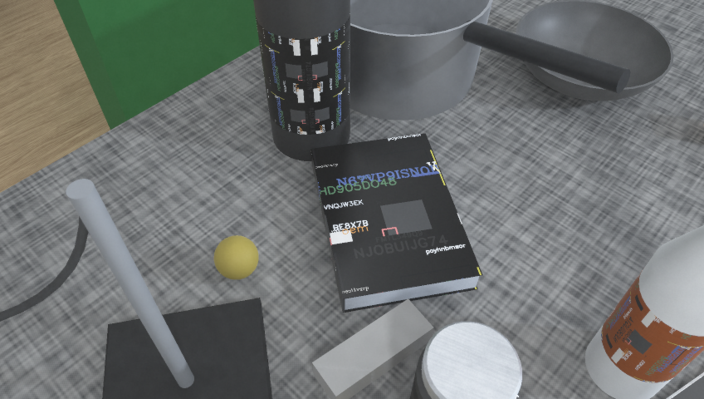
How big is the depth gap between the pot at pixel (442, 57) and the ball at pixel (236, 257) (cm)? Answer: 10.7 cm.
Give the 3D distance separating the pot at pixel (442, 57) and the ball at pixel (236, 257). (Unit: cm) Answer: 30.1 cm.
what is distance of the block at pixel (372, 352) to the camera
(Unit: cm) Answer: 45.0 cm.
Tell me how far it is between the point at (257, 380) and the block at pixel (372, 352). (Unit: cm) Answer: 9.3 cm.
